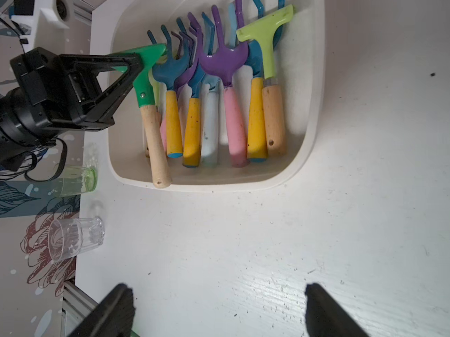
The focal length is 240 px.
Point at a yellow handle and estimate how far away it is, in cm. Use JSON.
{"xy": [257, 150], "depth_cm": 29.6}
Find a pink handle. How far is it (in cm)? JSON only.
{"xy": [234, 115], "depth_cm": 31.6}
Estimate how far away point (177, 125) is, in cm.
37.3
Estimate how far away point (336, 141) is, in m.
0.262
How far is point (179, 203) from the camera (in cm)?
40.4
